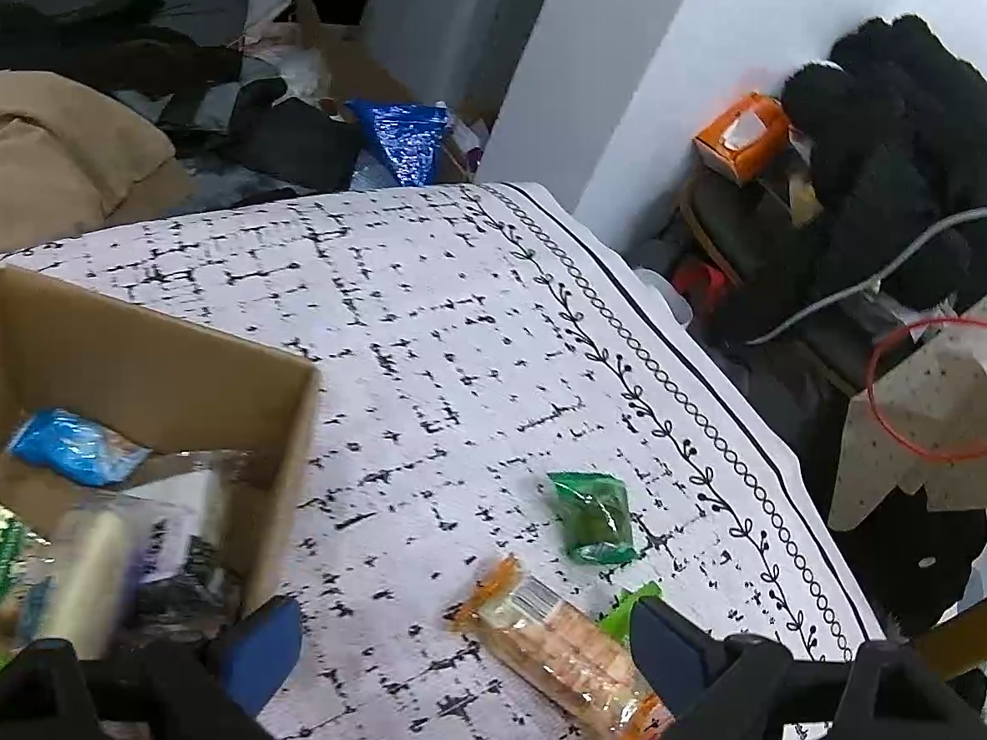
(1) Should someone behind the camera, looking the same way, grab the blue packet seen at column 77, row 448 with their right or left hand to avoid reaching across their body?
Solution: left
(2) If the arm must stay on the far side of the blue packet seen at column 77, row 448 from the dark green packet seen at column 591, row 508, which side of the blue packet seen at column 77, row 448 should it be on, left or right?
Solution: left
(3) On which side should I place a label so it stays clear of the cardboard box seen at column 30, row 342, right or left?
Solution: right
